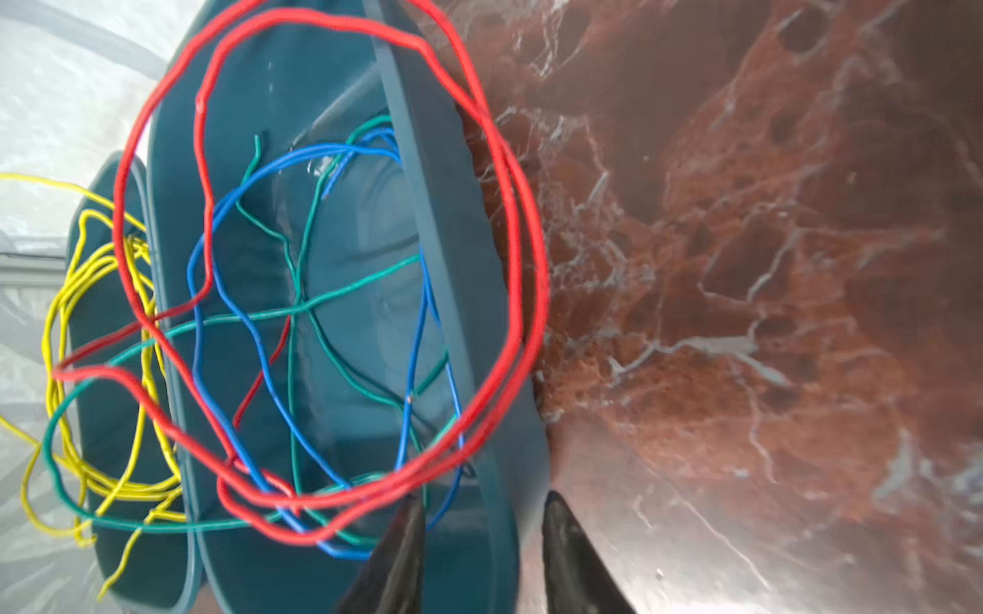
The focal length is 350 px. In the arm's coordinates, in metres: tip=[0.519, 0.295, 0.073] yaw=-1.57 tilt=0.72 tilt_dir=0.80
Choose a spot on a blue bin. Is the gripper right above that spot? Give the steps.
Blue bin: pixel (305, 82)
Where the gripper would land: (547, 441)
Error right in the image ≈ -0.116 m
Error up in the image ≈ 0.160 m
Image right, in the arm's axes = (cos(yaw), sin(yaw)) = (cos(-1.57), sin(-1.57)) = (0.001, -1.000)
Image up, in the arm's axes = (-sin(yaw), cos(yaw)) = (1.000, 0.001)
Move = error right * image right + error up * image up = -0.116 * (0.001, -1.000) + 0.160 * (1.000, 0.001) = (0.160, 0.116) m
Goal = tip + move = (0.519, 0.295) + (0.160, 0.116) = (0.679, 0.411) m
Distance to move = sqrt(0.160^2 + 0.116^2) = 0.198 m
Lined up (within 0.02 m)? 0.198 >= 0.02, so no
